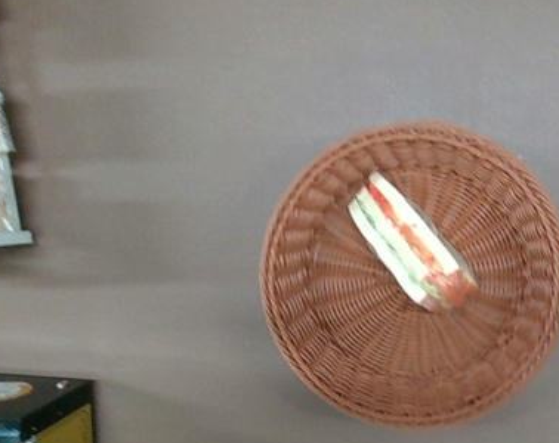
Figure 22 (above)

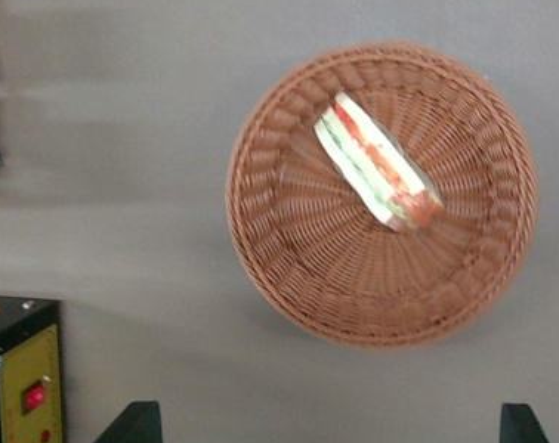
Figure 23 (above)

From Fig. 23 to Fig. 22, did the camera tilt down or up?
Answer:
up
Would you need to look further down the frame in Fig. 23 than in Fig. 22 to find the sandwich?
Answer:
no
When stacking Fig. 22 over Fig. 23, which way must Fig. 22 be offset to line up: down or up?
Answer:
up
